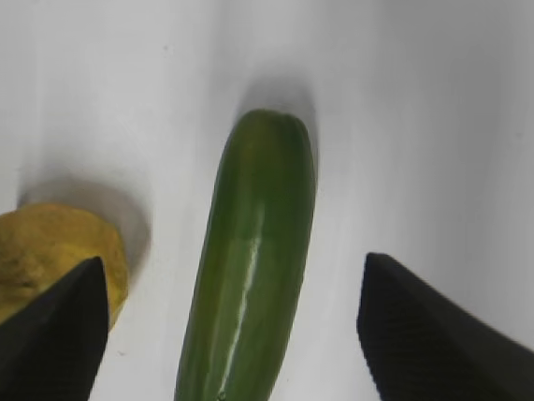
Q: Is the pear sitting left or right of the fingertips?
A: left
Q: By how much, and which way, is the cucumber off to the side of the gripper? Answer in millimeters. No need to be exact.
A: right: 9
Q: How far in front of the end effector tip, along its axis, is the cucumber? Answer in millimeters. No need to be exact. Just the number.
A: 57
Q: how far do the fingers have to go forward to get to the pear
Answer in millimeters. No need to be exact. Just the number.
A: 70
